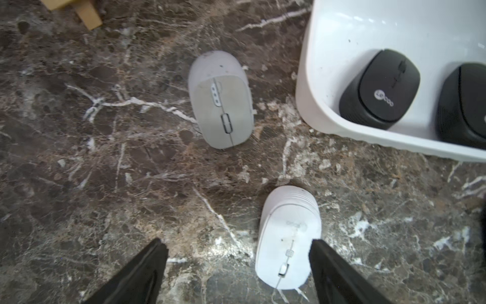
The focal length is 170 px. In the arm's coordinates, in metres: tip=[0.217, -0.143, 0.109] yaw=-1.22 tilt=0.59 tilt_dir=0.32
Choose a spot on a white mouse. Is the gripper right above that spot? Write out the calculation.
White mouse: at (220, 94)
Spot straight below the gripper: (236, 210)
Error right in the image: about -0.015 m
Error up in the image: about 0.111 m
Image right, in the arm's axes = (cos(yaw), sin(yaw)) = (cos(-1.22), sin(-1.22)) = (0.344, -0.939)
Image up, in the arm's axes = (-sin(yaw), cos(yaw)) = (0.939, 0.344)
Move = error right * image right + error up * image up = -0.015 * (0.344, -0.939) + 0.111 * (0.939, 0.344) = (0.099, 0.052) m
Goal = tip + move = (0.217, -0.143) + (0.099, 0.052) = (0.316, -0.091) m
Distance to move = sqrt(0.099^2 + 0.052^2) = 0.112 m
Lined up (within 0.02 m)? 0.112 >= 0.02, so no
